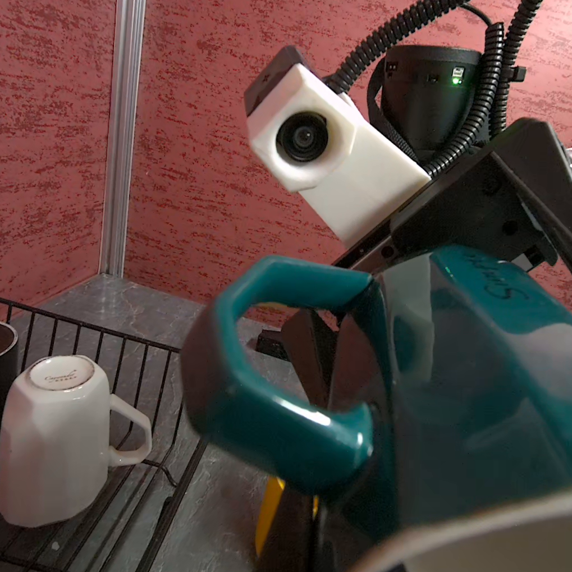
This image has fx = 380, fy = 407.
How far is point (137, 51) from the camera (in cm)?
69.9
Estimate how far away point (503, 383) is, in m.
0.061
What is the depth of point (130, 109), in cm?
72.4
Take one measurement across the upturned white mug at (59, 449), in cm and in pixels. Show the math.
Actual size ≈ 11.9 cm
Opposite edges: (9, 390), (97, 493)
Apparent size = sqrt((97 - 9)^2 + (493 - 390)^2) = 135 px
